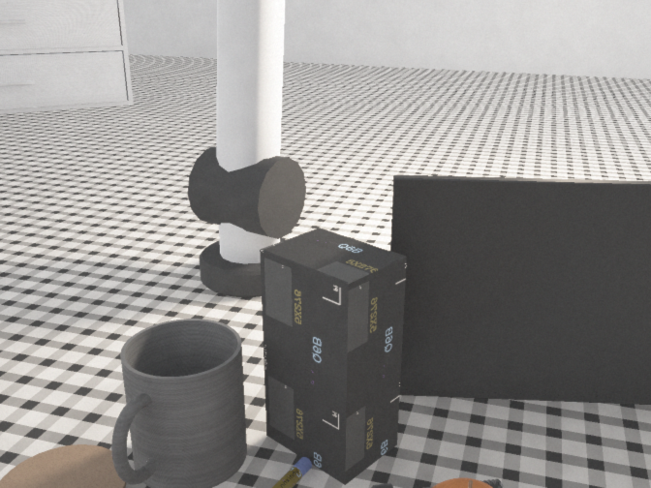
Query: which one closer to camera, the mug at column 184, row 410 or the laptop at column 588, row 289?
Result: mug
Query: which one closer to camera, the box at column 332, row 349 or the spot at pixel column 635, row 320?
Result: box at column 332, row 349
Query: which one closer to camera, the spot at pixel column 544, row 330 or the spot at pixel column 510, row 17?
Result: spot at pixel column 544, row 330
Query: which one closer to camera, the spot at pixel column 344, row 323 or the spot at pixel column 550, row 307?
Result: spot at pixel column 344, row 323
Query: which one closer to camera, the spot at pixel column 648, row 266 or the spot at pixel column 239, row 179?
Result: spot at pixel column 648, row 266
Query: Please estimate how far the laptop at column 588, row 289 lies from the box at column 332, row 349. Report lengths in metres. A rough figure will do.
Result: 0.23
